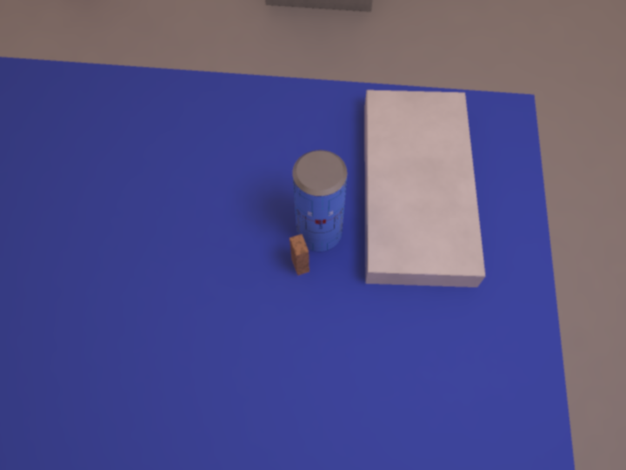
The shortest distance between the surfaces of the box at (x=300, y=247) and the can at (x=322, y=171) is 0.3 in.
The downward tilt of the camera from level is 63°.
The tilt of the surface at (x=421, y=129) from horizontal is 0°.
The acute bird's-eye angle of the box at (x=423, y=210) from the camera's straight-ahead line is 3°.
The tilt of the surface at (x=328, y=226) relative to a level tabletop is 90°.
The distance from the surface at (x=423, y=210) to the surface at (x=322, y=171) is 6.0 in.
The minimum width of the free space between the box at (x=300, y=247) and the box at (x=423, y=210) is 2.5 in.
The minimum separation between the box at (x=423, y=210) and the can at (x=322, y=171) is 1.1 in.
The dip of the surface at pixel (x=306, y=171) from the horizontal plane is 0°.
